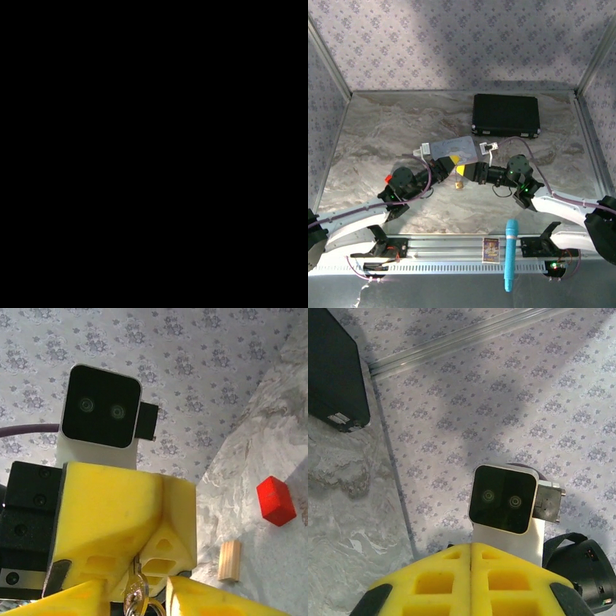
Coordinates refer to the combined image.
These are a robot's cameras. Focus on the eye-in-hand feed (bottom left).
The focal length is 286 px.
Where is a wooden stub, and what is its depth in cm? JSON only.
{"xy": [231, 561], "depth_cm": 40.6}
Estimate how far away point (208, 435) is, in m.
0.670
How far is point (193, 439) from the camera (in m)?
0.669
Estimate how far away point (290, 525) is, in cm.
35.6
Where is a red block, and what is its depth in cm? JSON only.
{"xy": [277, 501], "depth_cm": 35.7}
